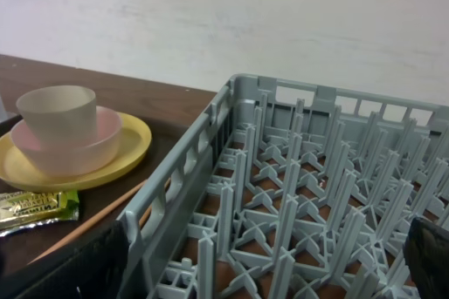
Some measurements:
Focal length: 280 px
Must the end effector translate rightward to align with the small white cup?
No
Must the end effector translate rightward to align with the pale pink bowl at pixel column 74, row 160?
No
Going 10 cm along the direction the fingers point: short of the small white cup still?
Yes
What's the remaining forward stroke to the pale pink bowl, in centimeters?
About 21.0 cm
